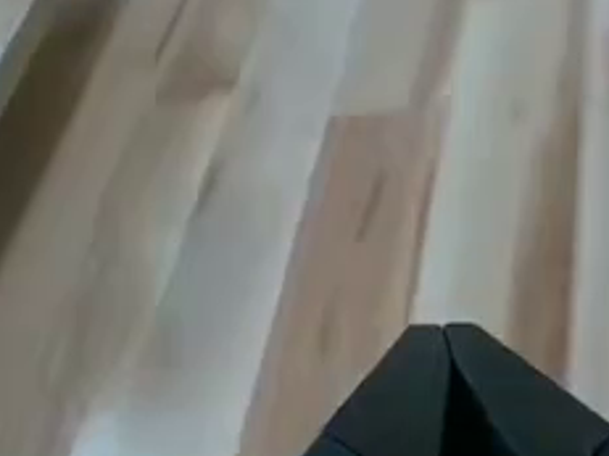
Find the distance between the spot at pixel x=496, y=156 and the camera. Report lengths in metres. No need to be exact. Close to 0.25 metres.
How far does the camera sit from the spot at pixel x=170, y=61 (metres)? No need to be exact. 0.36 metres from the camera.
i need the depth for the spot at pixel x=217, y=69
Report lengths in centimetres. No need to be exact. Looks like 34 centimetres.
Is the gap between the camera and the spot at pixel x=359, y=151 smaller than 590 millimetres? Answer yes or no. yes
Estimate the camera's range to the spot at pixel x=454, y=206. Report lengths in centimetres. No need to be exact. I'd say 25 centimetres.
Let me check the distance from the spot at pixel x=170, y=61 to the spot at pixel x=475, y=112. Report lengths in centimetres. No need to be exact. Straight line: 14 centimetres.
